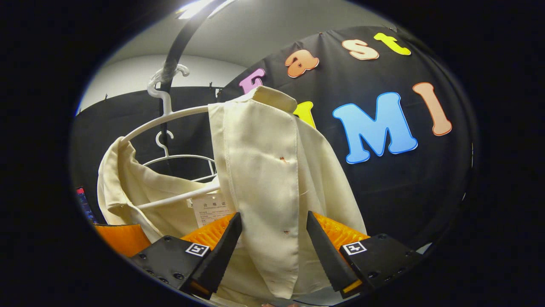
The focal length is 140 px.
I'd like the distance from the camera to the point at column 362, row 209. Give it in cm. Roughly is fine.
about 53 cm
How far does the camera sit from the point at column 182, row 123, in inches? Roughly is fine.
about 37 in
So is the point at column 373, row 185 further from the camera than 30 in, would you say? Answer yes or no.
no
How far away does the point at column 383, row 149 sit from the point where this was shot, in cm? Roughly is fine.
about 44 cm
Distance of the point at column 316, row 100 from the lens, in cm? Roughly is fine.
about 63 cm
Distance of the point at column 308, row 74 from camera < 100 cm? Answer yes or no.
yes
